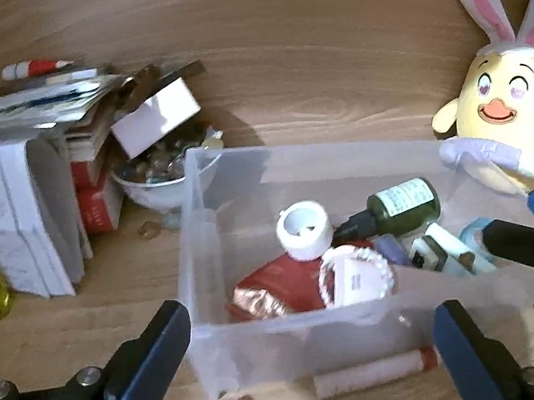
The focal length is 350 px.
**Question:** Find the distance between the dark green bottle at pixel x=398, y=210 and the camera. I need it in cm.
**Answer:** 27.0 centimeters.

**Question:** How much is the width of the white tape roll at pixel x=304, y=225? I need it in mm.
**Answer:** 38 millimeters.

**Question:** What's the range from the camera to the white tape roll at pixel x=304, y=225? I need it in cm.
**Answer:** 25.7 centimeters.

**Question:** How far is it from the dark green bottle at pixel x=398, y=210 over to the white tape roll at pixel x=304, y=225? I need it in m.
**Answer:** 0.076 meters.

